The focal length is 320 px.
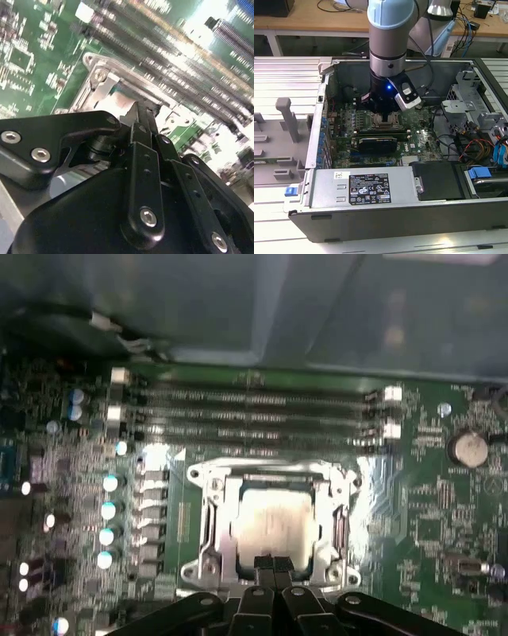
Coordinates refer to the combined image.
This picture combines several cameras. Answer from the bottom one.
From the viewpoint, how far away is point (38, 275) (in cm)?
11.0

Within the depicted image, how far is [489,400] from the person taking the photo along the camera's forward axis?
0.628 ft

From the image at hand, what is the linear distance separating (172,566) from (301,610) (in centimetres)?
10.1

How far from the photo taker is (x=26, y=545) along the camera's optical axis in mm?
175

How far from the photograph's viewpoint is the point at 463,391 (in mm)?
191

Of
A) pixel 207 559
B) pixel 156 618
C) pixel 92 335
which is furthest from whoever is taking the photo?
pixel 207 559

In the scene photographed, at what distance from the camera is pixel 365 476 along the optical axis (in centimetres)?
18.6

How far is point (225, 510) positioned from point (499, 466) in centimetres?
16.9

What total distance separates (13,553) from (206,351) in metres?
0.155

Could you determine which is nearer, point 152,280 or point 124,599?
point 152,280

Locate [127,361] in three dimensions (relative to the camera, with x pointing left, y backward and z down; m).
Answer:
(0.074, -0.183, -0.051)

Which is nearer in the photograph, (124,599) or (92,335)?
(92,335)

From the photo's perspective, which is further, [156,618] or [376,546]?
[376,546]

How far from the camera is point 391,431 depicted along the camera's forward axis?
170mm

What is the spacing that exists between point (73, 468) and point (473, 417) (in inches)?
9.49

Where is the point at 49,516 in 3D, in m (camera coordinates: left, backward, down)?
(0.110, -0.167, 0.036)

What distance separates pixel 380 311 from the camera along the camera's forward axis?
0.116 metres

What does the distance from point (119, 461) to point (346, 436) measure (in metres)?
0.133

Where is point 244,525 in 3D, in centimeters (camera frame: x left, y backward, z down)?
(0.5, -17.4, 4.2)

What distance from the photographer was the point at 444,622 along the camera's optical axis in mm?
184

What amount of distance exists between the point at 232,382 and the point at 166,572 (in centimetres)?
11.6

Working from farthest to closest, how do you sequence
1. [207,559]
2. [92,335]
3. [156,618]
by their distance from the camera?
[207,559] → [92,335] → [156,618]

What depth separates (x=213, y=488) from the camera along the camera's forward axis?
0.583 ft
